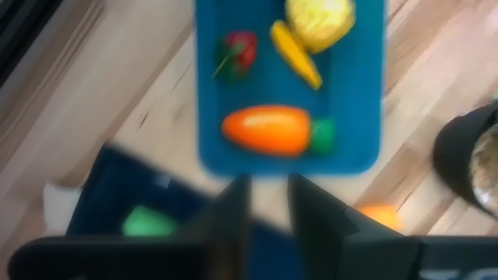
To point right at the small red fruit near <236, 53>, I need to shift 2.1 centimeters left and 5.4 centimeters up.
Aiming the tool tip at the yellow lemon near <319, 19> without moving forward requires 3.9 centimeters right and 7.7 centimeters up.
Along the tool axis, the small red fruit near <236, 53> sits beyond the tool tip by 10.8 centimeters.
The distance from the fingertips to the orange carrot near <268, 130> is 9.3 centimeters.
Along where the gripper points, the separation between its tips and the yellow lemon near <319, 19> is 10.4 centimeters.
